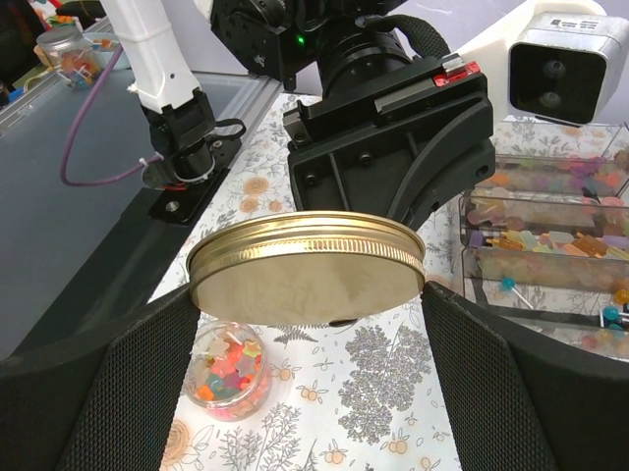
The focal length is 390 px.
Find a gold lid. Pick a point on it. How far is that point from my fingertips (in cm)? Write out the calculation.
Where the fingertips would meet: at (311, 289), depth ~ 14.9 cm
Gold lid: at (305, 267), depth ~ 10.9 cm
Forward = object depth - fingertip depth = 10.9 - 14.9 = -4.0 cm
Right of the fingertips ~ -0.1 cm
Down from the fingertips ~ -1.1 cm
Total distance = sqrt(forward**2 + right**2 + down**2) = sqrt((-4.0)**2 + (-0.1)**2 + (-1.1)**2) = 4.1 cm
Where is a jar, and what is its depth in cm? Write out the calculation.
Pixel: (64, 44)
Opposite edges: (54, 68), (90, 43)
Size in the image = sqrt((90 - 54)**2 + (68 - 43)**2) = 44 px
Real size ~ 9.1 cm
Depth = focal length * real size / size in the image = 390 * 9.1 / 44 = 80.7 cm
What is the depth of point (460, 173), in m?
0.194
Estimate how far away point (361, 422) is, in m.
0.371
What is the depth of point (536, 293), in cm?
43.9
